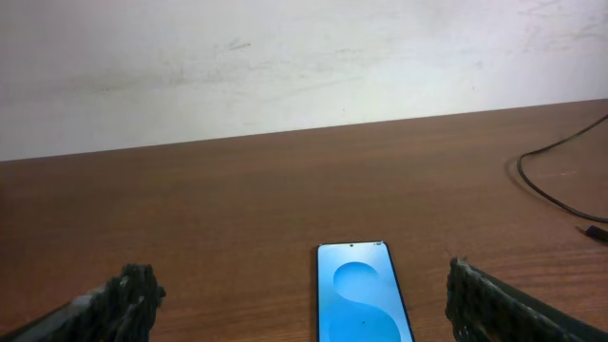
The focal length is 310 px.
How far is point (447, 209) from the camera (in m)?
0.380
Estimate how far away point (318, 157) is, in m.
0.518
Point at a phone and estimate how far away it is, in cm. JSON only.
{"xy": [362, 314], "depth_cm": 25.9}
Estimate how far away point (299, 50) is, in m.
0.547
